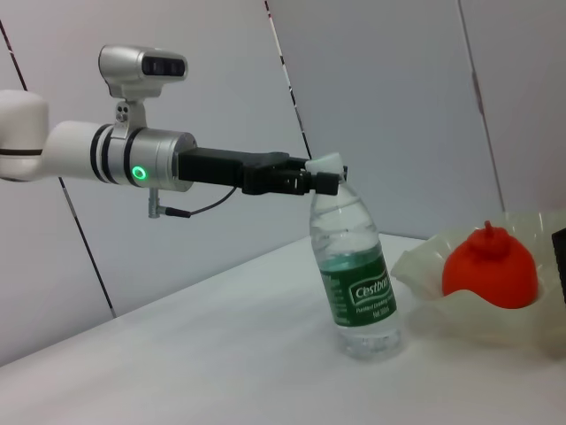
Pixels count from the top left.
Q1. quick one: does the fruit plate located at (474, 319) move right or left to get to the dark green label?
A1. left

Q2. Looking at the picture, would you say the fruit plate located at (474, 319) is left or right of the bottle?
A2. right

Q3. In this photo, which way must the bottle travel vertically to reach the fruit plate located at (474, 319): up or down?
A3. down

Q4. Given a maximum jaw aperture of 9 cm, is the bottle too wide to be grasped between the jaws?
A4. no

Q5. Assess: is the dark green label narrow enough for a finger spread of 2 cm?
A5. no

